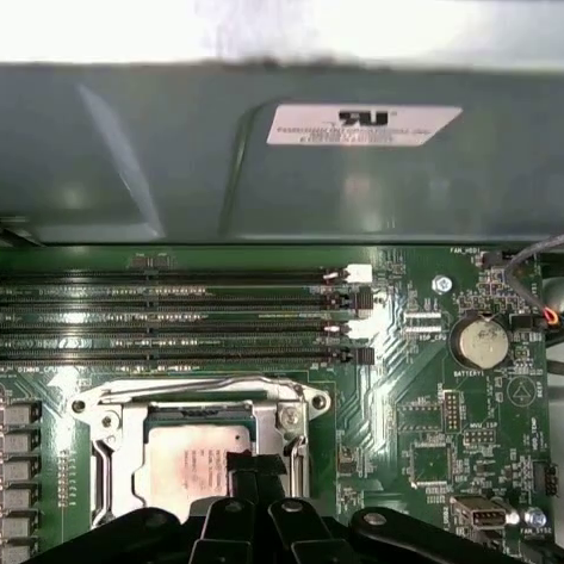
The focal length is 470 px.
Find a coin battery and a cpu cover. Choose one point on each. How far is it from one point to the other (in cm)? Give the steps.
Coin battery: at (477, 345), depth: about 18.6 cm
Cpu cover: at (112, 457), depth: about 17.7 cm
Offset across the image: about 14.8 cm
Depth offset = 18.6 - 17.7 = 0.9 cm
Total distance = sqrt(offset across the image^2 + depth offset^2) = sqrt(14.8^2 + 0.9^2) = 14.8 cm
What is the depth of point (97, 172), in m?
0.109
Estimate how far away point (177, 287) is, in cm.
18.6
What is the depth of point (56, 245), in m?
0.183
